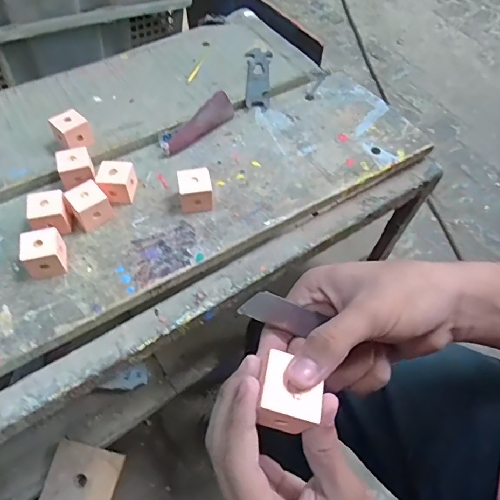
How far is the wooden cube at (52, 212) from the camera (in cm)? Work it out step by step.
Endpoints: (60, 189), (60, 233)
Real span ≈ 4.2 cm
Apparent span = 233 - 189 = 44 px
Focal length ≈ 430 px
Distance from the camera = focal length * real span / apparent span = 430 * 4.2 / 44 = 41.0 cm
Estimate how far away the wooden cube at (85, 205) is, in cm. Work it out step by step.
Endpoints: (77, 186), (101, 225)
Real span ≈ 4.5 cm
Apparent span = sqrt((101 - 77)^2 + (225 - 186)^2) = 46 px
Distance from the camera = focal length * real span / apparent span = 430 * 4.5 / 46 = 42.1 cm
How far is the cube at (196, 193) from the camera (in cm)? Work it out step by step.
Endpoints: (193, 168), (199, 212)
Real span ≈ 4.4 cm
Apparent span = sqrt((199 - 193)^2 + (212 - 168)^2) = 44 px
Distance from the camera = focal length * real span / apparent span = 430 * 4.4 / 44 = 43.0 cm
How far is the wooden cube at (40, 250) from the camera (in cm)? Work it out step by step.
Endpoints: (43, 228), (43, 279)
Real span ≈ 4.6 cm
Apparent span = 279 - 228 = 51 px
Distance from the camera = focal length * real span / apparent span = 430 * 4.6 / 51 = 38.8 cm
